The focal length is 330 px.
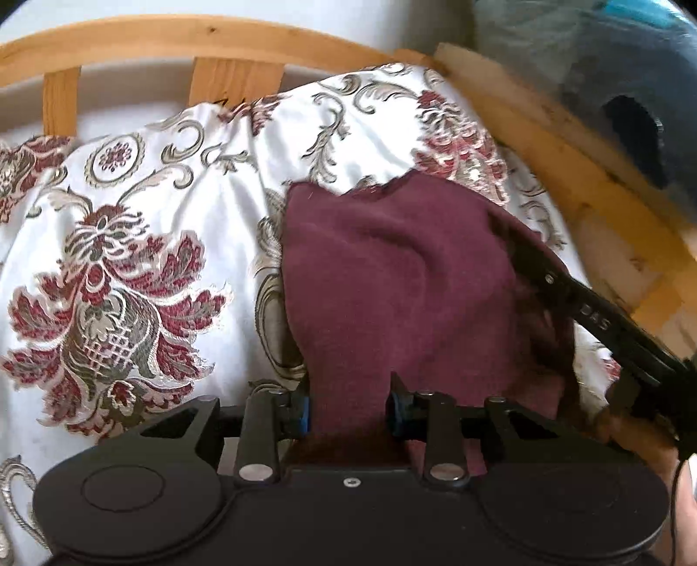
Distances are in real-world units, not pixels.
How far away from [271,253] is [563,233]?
0.336 m

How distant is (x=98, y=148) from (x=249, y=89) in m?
0.203

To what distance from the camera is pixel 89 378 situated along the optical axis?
0.469ft

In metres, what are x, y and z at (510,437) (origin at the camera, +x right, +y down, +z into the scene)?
(0.038, 0.034, 0.067)

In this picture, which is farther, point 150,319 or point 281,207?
point 281,207

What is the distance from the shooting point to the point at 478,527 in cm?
4.1

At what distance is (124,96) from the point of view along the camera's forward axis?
0.850 ft

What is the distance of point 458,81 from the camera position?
436 mm

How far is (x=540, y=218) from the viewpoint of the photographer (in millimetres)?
348

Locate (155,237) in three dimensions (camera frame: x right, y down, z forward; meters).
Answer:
(-0.136, -0.043, 0.191)

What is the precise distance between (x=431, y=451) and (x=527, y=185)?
41.0 centimetres

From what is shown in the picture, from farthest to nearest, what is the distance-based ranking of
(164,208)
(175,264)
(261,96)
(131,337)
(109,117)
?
(261,96), (109,117), (164,208), (175,264), (131,337)

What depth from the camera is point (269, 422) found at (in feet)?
0.272

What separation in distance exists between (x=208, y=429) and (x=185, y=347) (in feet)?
0.386

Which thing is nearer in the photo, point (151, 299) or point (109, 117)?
point (151, 299)

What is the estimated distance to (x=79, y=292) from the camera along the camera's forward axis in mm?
154

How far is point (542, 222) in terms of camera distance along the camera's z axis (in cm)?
34.6
